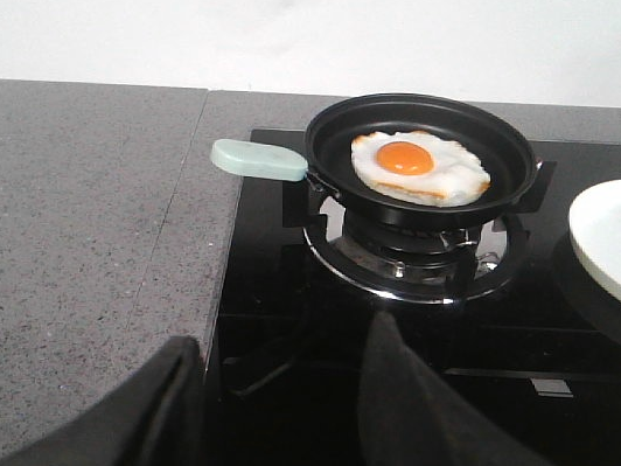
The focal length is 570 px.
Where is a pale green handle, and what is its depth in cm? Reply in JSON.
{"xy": [258, 160], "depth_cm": 34.1}
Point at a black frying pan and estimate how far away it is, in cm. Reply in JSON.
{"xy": [328, 143], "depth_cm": 44.1}
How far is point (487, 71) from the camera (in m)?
0.673
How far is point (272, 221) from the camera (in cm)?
48.5
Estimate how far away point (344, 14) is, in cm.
63.6
